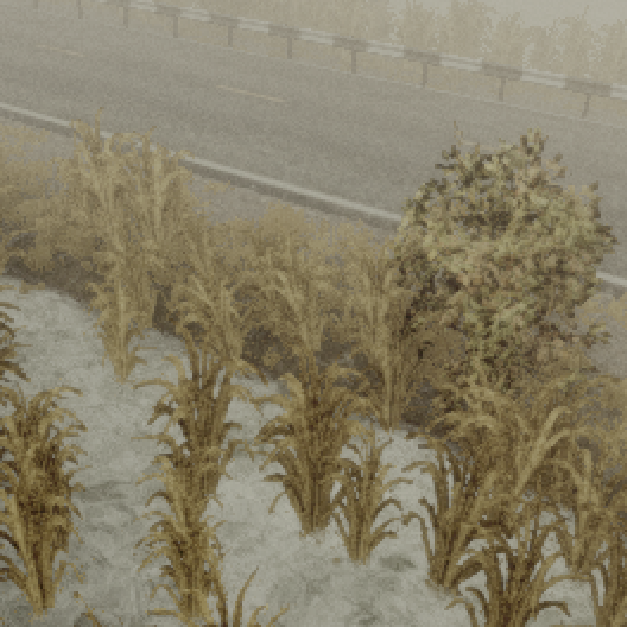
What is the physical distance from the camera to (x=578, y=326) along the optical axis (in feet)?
30.1

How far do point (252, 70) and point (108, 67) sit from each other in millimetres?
3359

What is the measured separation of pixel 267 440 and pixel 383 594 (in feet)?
5.18

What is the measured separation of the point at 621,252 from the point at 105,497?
24.9 ft

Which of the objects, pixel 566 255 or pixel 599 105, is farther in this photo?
pixel 599 105

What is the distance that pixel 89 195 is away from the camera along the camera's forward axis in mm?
10230

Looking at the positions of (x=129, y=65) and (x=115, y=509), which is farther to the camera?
(x=129, y=65)

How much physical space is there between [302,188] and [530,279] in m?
6.11

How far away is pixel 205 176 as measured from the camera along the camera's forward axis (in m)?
12.9

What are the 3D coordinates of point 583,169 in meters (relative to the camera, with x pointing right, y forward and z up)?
(4.76, 13.19, 2.53)

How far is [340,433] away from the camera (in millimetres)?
5918

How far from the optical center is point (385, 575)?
633 centimetres

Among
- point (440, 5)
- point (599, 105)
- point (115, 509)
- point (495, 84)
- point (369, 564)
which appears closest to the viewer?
point (369, 564)

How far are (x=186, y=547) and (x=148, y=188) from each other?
510 centimetres

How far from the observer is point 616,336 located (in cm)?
902

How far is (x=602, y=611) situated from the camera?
5.68 m

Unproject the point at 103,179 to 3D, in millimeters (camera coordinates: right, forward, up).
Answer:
(-2621, 9716, 1685)

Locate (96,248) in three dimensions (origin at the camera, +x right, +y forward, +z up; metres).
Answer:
(-2.97, 10.65, 0.90)

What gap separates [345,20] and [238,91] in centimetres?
512

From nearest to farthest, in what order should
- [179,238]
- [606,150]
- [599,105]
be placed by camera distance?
[179,238]
[606,150]
[599,105]

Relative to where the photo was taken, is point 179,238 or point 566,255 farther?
point 179,238

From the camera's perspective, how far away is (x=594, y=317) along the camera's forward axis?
30.8 ft

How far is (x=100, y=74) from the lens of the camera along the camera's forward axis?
1746 centimetres
